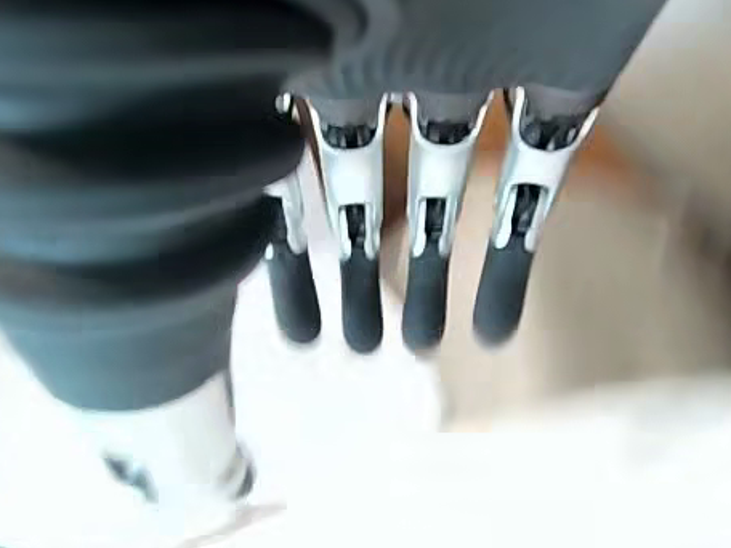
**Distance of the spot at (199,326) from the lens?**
3 inches.

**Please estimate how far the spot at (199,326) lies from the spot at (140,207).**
About 1 inch.

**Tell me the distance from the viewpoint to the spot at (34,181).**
2 inches.

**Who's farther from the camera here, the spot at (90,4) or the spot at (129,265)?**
That would be the spot at (129,265).

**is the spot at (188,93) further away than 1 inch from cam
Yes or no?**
Yes.

